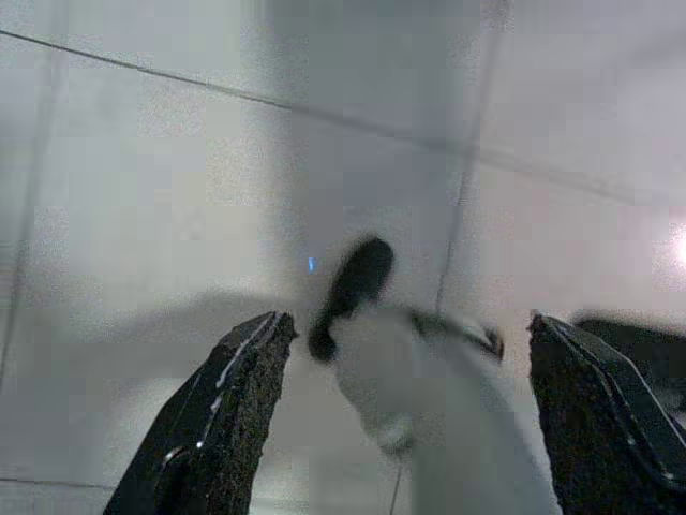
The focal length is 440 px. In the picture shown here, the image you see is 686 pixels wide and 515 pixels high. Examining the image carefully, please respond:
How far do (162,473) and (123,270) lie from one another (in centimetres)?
58.7

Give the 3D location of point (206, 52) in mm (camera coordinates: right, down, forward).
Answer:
(-184, -268, 571)

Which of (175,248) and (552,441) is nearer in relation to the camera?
(552,441)

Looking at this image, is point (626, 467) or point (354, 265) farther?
point (354, 265)

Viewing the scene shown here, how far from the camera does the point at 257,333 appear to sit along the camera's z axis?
0.10 metres

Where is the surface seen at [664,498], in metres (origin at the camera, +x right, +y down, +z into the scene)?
(0.048, 0.037, 0.066)

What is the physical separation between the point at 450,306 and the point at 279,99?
0.39m

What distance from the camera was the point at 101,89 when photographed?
558mm

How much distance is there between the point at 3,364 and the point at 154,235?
26.2 cm

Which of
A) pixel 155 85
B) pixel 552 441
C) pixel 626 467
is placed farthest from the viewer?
pixel 155 85

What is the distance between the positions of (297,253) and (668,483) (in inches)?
22.25

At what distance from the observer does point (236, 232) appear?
601 mm

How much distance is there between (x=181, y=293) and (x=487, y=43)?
1.835 ft

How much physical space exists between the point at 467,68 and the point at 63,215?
1.924 feet

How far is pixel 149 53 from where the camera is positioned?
56.2 cm

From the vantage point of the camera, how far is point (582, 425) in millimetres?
84

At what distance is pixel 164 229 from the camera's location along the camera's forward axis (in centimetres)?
58.7

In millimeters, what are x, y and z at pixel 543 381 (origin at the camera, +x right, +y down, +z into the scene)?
(47, 30, 103)

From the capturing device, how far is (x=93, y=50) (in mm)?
555

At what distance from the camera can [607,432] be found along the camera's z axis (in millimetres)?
74

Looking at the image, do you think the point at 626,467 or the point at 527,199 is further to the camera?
the point at 527,199

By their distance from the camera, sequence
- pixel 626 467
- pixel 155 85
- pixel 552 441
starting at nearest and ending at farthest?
pixel 626 467
pixel 552 441
pixel 155 85

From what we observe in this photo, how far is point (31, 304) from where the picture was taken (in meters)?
0.57
